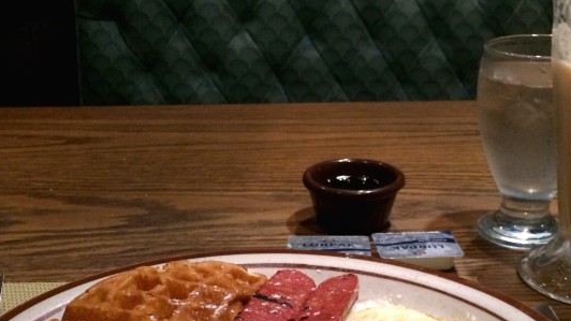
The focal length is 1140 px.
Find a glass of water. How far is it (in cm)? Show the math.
Location: (517, 137)
Opposite edges: (515, 34), (522, 247)
Apparent size = sqrt((522 - 515)**2 + (247 - 34)**2) = 213 px
Actual size ~ 13.0 cm
Depth = focal length * actual size / apparent size = 1140 * 13.0 / 213 = 69.6 cm
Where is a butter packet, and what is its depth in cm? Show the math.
Location: (420, 248)
Opposite edges: (375, 243), (462, 252)
Apparent size = sqrt((462 - 375)**2 + (252 - 243)**2) = 87 px
Actual size ~ 5.1 cm
Depth = focal length * actual size / apparent size = 1140 * 5.1 / 87 = 66.8 cm
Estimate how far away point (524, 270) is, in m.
0.665
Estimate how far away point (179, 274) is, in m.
0.595
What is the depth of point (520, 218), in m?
0.727
